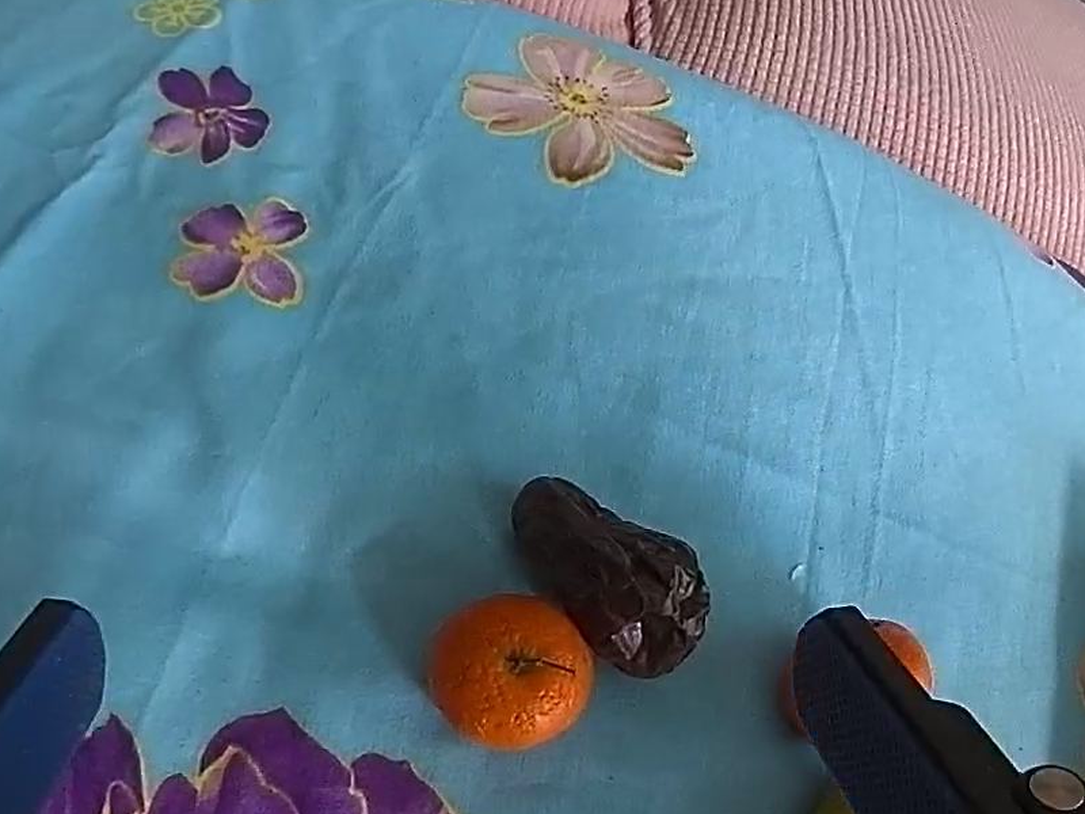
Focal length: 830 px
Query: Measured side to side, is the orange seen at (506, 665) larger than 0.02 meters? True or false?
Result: true
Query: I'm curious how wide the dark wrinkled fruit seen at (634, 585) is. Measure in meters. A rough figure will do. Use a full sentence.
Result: The estimated width of the dark wrinkled fruit seen at (634, 585) is 0.03 meters.
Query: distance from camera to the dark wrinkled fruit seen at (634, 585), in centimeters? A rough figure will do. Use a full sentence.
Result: In this image, the depth of the dark wrinkled fruit seen at (634, 585) is roughly 18 centimeters.
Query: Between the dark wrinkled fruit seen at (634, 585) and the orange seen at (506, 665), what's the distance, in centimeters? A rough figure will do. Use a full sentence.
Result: As the crow flies, the dark wrinkled fruit seen at (634, 585) to the orange seen at (506, 665) is 3 centimeters.
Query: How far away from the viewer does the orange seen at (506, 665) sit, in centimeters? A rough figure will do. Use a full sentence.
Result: Seen from the camera, the orange seen at (506, 665) lies at a depth of 17 centimeters.
